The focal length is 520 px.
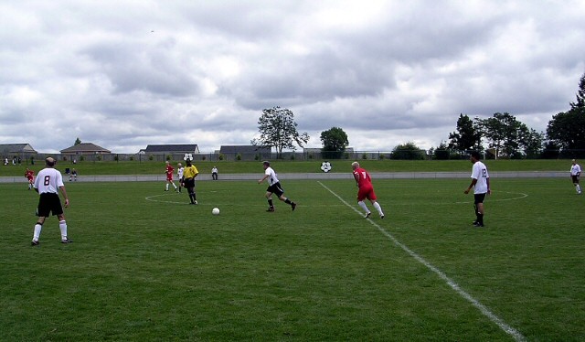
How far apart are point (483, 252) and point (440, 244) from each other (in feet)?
3.79

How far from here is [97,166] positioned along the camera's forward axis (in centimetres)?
7250

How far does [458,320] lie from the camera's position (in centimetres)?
611

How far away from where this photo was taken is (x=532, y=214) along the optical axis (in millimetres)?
17062

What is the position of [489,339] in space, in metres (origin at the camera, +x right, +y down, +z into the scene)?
(2.10, 1.80, 5.48)

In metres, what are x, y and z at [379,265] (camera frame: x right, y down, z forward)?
(1.55, 1.68, 9.14)

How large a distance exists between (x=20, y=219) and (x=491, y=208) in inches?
652

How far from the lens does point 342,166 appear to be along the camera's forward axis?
6962cm

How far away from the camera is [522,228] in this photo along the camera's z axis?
45.0ft

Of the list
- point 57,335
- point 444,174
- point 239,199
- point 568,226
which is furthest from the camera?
point 444,174

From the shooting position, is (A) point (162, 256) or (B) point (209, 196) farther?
(B) point (209, 196)

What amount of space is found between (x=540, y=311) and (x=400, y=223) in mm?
8550

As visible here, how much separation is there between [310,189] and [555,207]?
55.0 ft

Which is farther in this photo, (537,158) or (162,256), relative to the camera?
(537,158)

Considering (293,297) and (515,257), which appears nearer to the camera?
(293,297)

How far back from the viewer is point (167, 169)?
33875 mm

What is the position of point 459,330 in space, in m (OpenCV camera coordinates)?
(1.87, 1.79, 5.77)

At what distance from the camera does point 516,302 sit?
6.80 m

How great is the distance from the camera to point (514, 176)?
55.7 metres

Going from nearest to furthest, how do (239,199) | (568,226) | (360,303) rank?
(360,303) → (568,226) → (239,199)

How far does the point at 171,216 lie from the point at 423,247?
9.68 metres

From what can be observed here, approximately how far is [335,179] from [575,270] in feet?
144

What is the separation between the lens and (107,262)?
9.62 m
